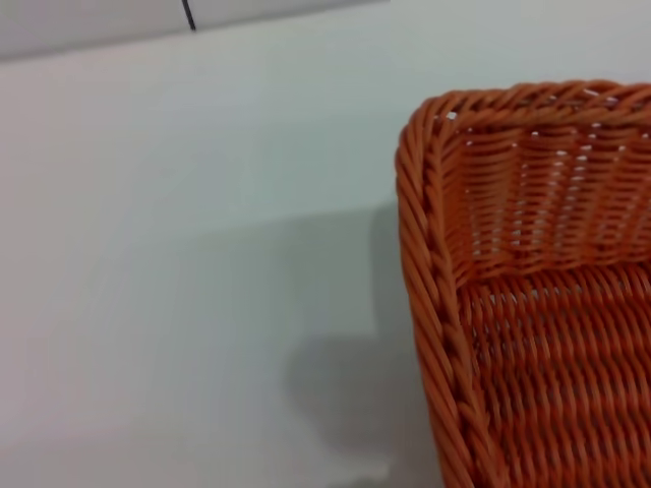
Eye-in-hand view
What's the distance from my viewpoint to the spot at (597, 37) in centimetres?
46.1 centimeters
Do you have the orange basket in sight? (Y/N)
Y
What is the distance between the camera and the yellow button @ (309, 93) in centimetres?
I don't see a yellow button.
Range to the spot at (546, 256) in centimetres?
35.6 centimeters
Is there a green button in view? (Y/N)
N
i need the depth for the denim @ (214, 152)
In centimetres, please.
I'd need a view that shows the denim, and this one doesn't.
